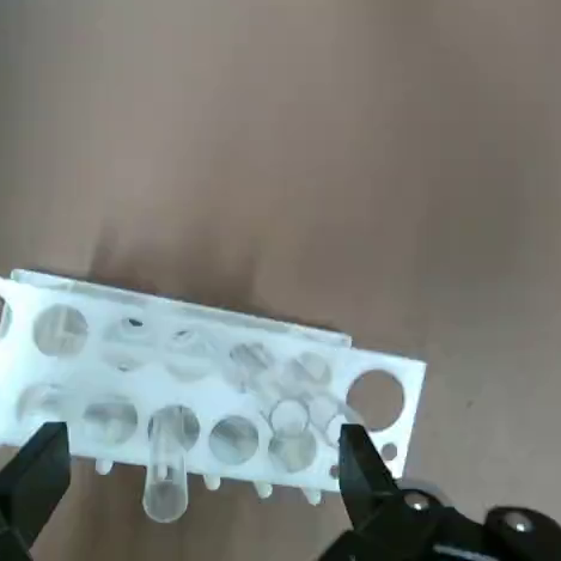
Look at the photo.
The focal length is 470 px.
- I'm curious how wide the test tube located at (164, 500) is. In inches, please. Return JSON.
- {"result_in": 0.5}
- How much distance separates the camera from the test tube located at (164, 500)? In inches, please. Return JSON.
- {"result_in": 6.5}
